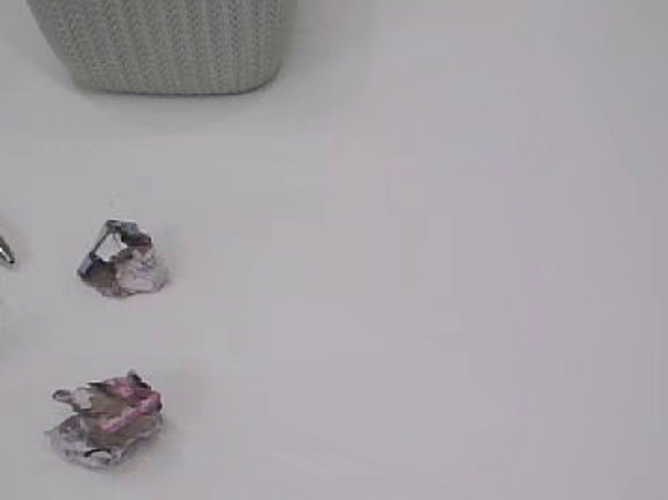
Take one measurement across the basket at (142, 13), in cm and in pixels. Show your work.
Physical size ~ 13.3 cm
Opposite edges: (36, 16), (292, 16)
Size in the image = 292 - 36 = 256 px
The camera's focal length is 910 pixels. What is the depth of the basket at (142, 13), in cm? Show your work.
Distance from the camera = focal length * physical size / size in the image = 910 * 13.3 / 256 = 47.3 cm
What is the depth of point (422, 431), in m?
0.393
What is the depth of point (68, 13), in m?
0.473
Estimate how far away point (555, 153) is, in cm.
50.9
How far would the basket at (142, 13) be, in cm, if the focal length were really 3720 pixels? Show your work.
Distance from the camera = focal length * physical size / size in the image = 3720 * 13.3 / 256 = 193.3 cm
